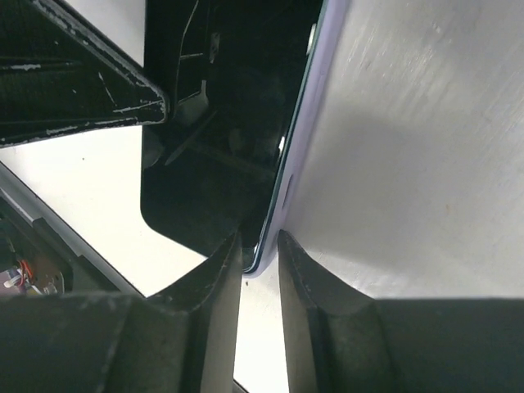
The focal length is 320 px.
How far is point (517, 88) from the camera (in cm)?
9.2
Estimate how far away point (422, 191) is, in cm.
11.5
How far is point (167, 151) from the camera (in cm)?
15.2
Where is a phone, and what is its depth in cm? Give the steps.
Pixel: (223, 163)
Opposite edges: (174, 102), (307, 141)
Apparent size = sqrt((307 - 174)**2 + (141 - 102)**2) = 139 px
Physical size ~ 6.2 cm
Distance = focal length * physical size / apparent size = 320 * 6.2 / 139 = 14.3 cm
